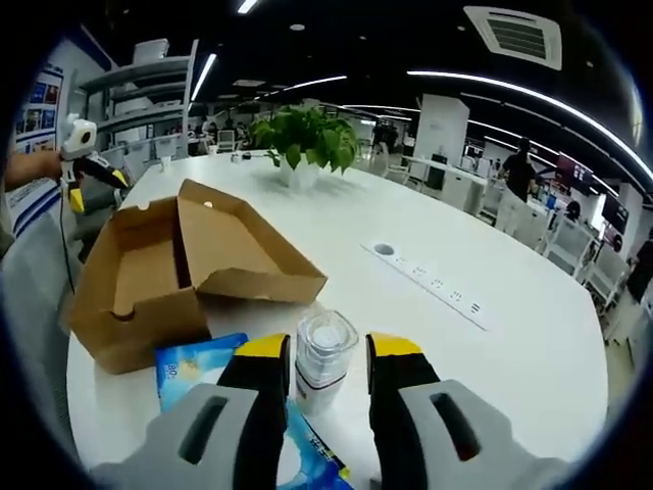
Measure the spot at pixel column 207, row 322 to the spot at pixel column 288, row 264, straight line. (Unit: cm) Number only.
14.1

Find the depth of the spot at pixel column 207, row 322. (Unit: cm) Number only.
22.4

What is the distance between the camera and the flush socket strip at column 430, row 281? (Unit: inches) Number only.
13.6

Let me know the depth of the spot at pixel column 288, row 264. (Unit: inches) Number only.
12.2

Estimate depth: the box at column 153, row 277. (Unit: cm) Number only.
26.0

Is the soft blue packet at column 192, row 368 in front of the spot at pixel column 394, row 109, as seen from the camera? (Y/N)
Y

